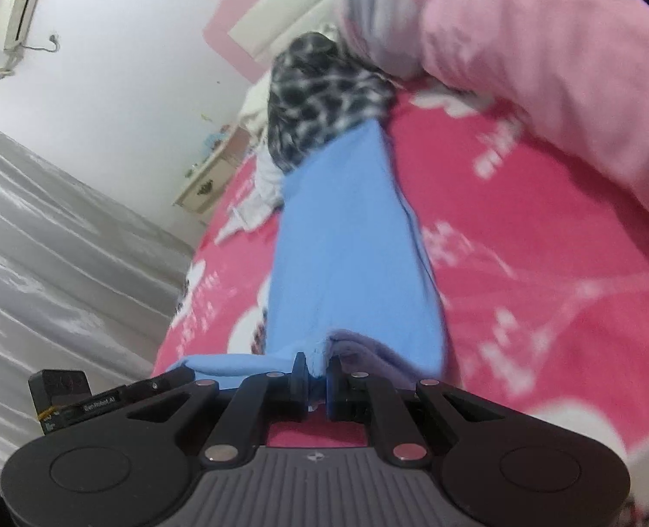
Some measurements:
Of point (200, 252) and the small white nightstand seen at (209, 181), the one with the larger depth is the small white nightstand seen at (209, 181).
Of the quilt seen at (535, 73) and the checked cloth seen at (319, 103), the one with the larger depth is the checked cloth.
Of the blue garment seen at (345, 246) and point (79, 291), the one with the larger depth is point (79, 291).
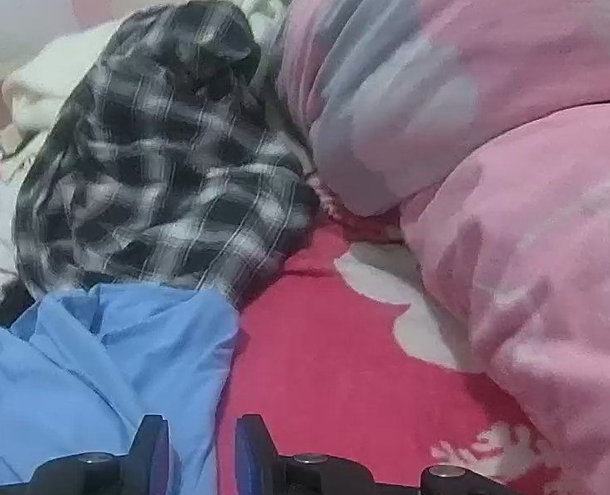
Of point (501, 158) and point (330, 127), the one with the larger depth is point (330, 127).
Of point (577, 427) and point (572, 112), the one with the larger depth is point (572, 112).
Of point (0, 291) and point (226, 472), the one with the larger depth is point (0, 291).
